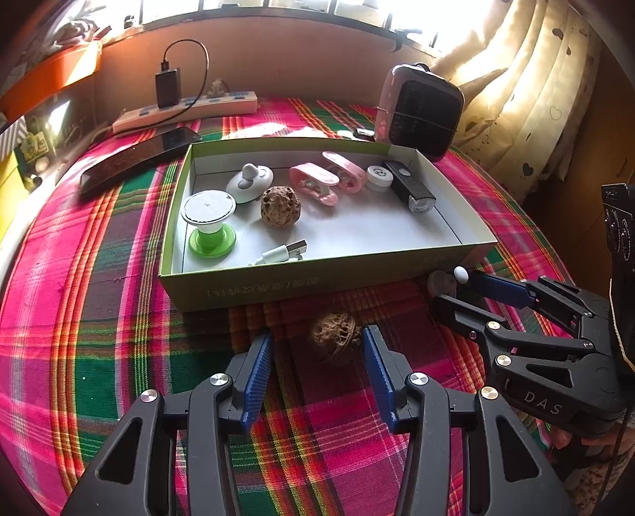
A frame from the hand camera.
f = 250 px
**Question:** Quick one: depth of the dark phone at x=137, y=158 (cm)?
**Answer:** It's 19.7cm away.

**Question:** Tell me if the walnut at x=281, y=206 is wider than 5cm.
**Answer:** No

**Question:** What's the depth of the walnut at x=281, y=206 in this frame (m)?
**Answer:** It's 0.158m away.

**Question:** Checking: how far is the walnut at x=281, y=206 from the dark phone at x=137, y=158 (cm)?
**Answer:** Looks like 19.9cm.

